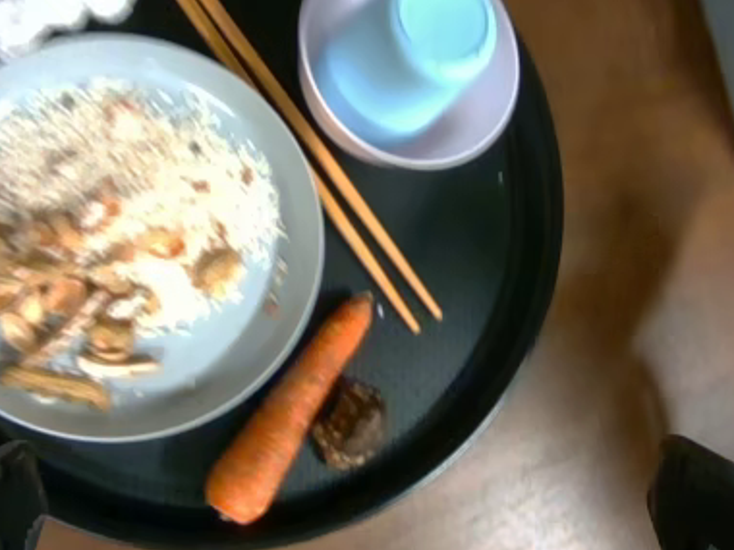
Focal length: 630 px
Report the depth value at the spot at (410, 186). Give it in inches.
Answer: 14.2 in
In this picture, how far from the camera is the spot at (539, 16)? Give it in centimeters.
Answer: 40.9 cm
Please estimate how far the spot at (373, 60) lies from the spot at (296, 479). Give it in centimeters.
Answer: 21.0 cm
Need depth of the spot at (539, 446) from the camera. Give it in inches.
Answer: 15.0 in
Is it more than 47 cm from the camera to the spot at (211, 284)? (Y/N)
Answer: N
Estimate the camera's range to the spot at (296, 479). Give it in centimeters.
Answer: 32.3 cm
